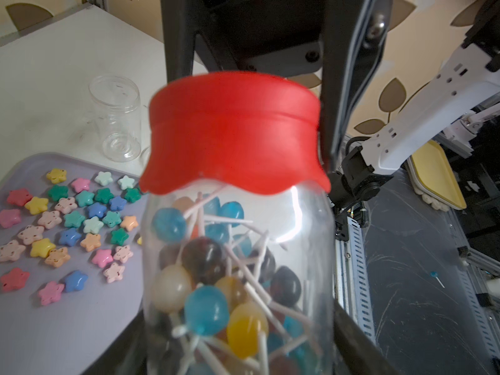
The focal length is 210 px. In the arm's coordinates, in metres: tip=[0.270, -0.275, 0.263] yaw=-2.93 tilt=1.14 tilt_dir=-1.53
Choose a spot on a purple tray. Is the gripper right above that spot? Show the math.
Purple tray: pixel (8, 335)
Where the gripper would land: (179, 337)
Offset right in the image ~ -0.178 m
Offset up in the image ~ -0.002 m
Image right, in the arm's axes = (cos(yaw), sin(yaw)) = (cos(-2.93), sin(-2.93)) = (-0.978, -0.210)
Image up, in the arm's axes = (-sin(yaw), cos(yaw)) = (0.210, -0.978)
Move = offset right * image right + offset up * image up = -0.178 * (-0.978, -0.210) + (-0.002) * (0.210, -0.978) = (0.174, 0.039) m
New position = tip + move = (0.270, -0.275) + (0.174, 0.039) = (0.444, -0.236) m
Length of the move = sqrt(0.174**2 + 0.039**2) = 0.178 m
Lined up (within 0.02 m)? 0.178 >= 0.02, so no
